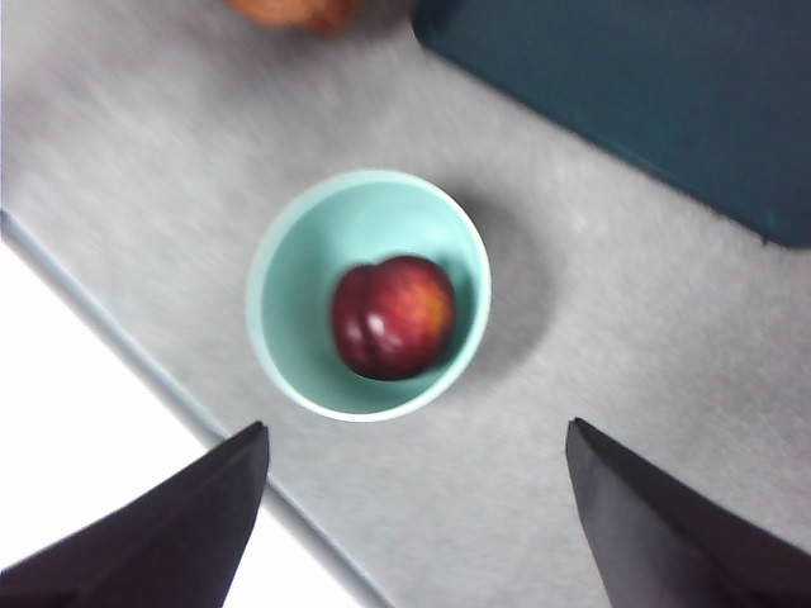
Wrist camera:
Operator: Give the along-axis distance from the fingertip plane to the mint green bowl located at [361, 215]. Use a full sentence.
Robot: Along the gripper's pointing direction, the mint green bowl lies ahead of the fingertips by 0.207 m.
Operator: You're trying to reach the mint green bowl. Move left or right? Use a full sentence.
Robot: From the hand's current position, the mint green bowl is to the left.
